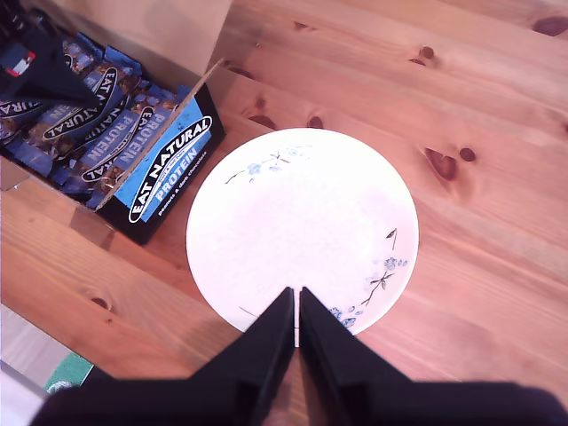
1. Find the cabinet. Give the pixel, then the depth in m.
I don't see any cabinet in this image.
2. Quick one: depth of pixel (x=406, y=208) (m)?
About 0.338 metres.
